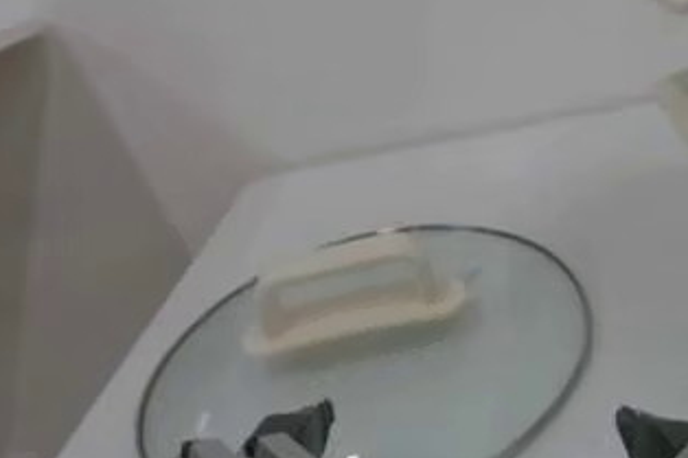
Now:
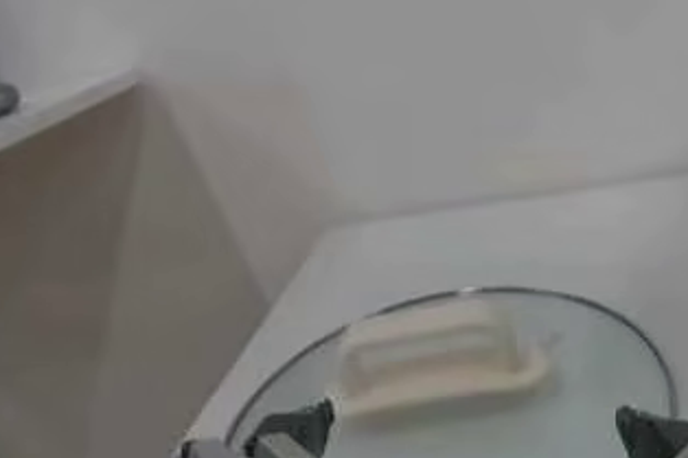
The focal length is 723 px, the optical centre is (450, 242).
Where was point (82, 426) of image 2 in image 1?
[5, 396]
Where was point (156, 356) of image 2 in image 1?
[79, 319]
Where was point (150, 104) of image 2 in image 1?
[55, 54]
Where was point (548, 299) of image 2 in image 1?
[469, 234]
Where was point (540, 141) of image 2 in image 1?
[459, 82]
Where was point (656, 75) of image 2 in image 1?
[571, 12]
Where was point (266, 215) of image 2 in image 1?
[184, 168]
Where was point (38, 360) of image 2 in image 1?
out of view
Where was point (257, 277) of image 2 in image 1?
[179, 232]
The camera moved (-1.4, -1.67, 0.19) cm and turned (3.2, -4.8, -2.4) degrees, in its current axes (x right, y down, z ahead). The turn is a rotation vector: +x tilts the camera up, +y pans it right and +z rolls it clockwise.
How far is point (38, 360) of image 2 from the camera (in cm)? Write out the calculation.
Match in image 1: out of view, so can't triangulate
Estimated depth ≈ 96.3 cm
